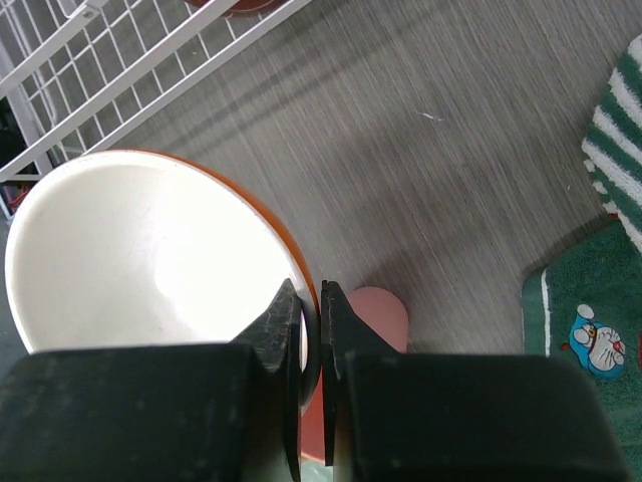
Query: Estimate the camera's range to pixel 295,379. I need it in millimetres. Roughly is fine. Digits only.
Result: 95
Query: How far is pixel 312,189 from me, looking through this camera, in millimetres? Roughly is fine. Digits only.
Result: 341
Query: How far would I have to move to get from pixel 64,329 to pixel 429,91 in a straight line, in millimetres? Roughly is fine. Digits only.
Result: 274
Query: How far off is pixel 554,28 from pixel 312,189, in millimetres? Roughly is fine. Digits only.
Result: 207
Query: Estimate depth: pixel 64,329. I need it in millimetres. Roughly is fine. Digits only.
Result: 151
Query: Distance of pixel 416,21 from the lens, in millimetres? Roughly is fine. Digits only.
Result: 290
Query: Taking depth into account, what's the distance between pixel 432,89 and pixel 416,21, in millimetres? Roughly is fine. Digits only.
Result: 51
Query: In this picture, how far from the camera is pixel 429,91, in millimetres? Roughly is fine. Digits only.
Result: 295
